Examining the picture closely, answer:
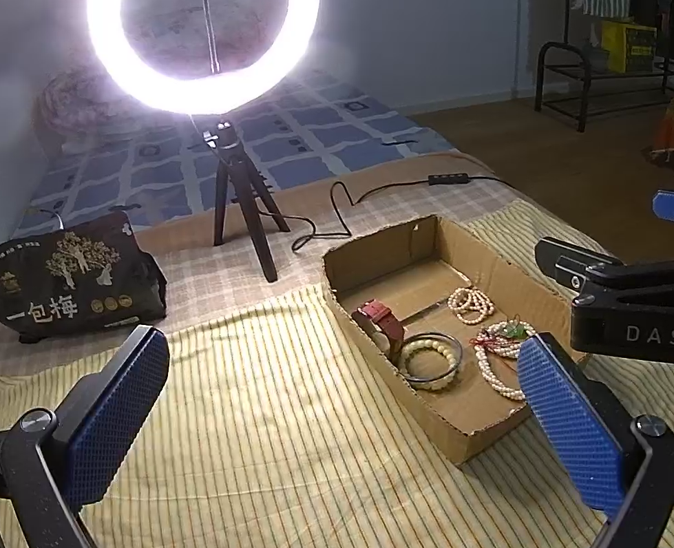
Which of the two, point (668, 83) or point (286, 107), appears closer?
point (286, 107)

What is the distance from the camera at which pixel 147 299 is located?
46.8 cm

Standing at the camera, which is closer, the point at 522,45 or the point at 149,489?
the point at 149,489

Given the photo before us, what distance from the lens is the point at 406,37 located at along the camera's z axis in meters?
1.72

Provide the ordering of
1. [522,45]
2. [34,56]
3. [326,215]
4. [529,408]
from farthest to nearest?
[522,45] → [34,56] → [326,215] → [529,408]

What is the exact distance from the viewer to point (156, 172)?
87.1 cm

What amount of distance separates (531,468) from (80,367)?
47.5 cm

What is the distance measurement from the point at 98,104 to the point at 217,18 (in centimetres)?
83.9

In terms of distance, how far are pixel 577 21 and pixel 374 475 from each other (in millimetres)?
2542

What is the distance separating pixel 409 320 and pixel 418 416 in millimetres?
131

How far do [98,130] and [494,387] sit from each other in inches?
46.67

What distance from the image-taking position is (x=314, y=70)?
5.078 ft

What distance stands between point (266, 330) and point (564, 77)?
2.48 meters

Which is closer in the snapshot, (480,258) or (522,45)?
(480,258)

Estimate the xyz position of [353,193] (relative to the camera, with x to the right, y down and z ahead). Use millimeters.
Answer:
(28, -135, 700)

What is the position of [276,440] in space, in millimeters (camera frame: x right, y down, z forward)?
(-54, 151, 360)

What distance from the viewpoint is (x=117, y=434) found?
0.09 meters

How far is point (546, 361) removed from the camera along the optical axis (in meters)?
0.10

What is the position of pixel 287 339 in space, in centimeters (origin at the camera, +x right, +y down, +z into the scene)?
(-5.3, 7.1, 45.5)

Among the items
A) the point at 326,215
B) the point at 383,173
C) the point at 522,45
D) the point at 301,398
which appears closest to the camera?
the point at 301,398

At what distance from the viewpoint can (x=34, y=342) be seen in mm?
455

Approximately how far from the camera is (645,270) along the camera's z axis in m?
0.13

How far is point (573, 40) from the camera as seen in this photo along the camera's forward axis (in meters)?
1.91
